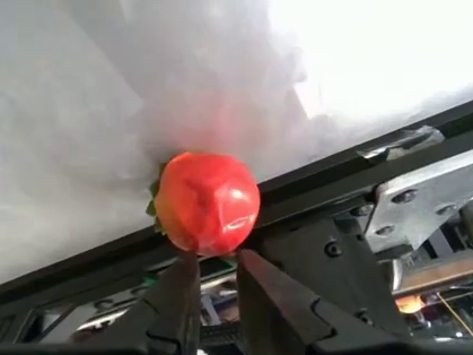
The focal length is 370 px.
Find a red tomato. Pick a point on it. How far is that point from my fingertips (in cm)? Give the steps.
Where the fingertips would meet: at (219, 268), depth ~ 10.9 cm
Red tomato: at (206, 204), depth ~ 10.3 cm
Ahead = object depth - fingertip depth = 10.3 - 10.9 = -0.6 cm
Right of the fingertips ~ -0.4 cm
Down from the fingertips ~ -1.9 cm
Total distance = sqrt(ahead**2 + right**2 + down**2) = sqrt((-0.6)**2 + (-0.4)**2 + (-1.9)**2) = 2.0 cm
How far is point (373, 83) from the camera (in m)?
0.109
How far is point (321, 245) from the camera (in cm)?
13.2
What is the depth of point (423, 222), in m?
0.190
